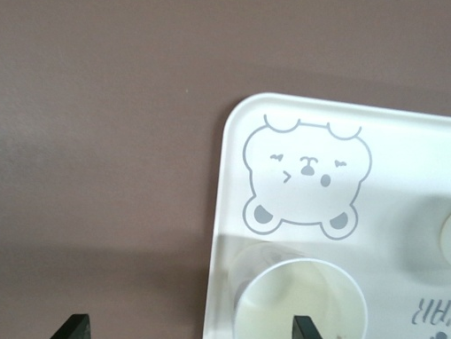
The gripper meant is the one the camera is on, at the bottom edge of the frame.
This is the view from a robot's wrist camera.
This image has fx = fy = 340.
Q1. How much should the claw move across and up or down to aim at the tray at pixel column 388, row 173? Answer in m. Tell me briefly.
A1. Approximately 0.149 m right and 0.077 m up.

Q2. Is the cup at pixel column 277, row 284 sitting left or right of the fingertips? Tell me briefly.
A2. Looks like right.

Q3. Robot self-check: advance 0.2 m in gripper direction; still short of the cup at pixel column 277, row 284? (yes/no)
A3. No.

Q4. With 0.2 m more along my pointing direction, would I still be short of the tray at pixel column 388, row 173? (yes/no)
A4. No.

